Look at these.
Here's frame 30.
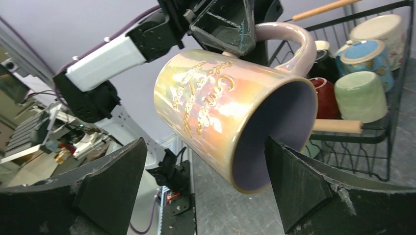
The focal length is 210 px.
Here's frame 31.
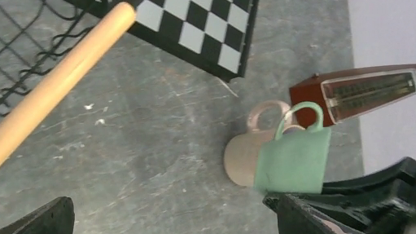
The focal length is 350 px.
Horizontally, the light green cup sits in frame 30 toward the right.
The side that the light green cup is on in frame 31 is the right.
